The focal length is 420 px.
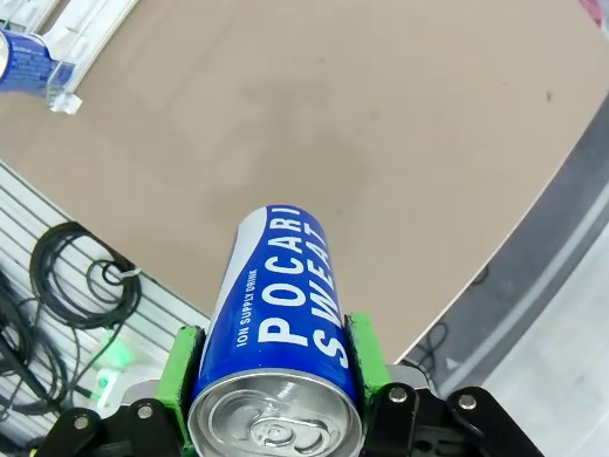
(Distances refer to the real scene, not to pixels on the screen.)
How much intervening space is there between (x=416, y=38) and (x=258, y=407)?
41.1cm

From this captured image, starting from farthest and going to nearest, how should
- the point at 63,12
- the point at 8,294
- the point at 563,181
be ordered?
1. the point at 563,181
2. the point at 8,294
3. the point at 63,12

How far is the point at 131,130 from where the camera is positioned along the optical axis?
405 mm

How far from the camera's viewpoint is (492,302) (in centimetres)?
152.1

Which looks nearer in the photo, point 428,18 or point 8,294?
point 428,18

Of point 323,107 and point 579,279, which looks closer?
point 323,107

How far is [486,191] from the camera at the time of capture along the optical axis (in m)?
0.46

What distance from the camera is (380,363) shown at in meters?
0.12

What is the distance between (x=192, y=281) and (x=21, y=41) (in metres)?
0.30

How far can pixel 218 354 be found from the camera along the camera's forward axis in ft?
0.37

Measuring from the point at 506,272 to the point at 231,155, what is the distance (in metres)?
1.38

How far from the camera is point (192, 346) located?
12.8cm

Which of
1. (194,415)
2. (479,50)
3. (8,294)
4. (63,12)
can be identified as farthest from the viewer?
(8,294)

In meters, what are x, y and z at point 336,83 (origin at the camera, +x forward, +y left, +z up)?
(0.414, -0.033, 0.146)

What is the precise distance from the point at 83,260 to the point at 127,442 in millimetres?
559

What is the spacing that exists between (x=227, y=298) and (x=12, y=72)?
0.28 metres

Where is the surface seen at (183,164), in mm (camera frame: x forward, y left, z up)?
(420, 123, 65)

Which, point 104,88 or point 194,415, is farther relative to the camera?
point 104,88

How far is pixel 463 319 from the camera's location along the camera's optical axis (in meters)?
1.52

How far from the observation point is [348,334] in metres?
0.14

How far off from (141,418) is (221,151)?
13.91 inches

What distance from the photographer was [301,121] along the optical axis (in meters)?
0.42

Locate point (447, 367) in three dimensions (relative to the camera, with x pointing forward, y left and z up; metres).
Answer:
(1.579, -0.575, -0.552)
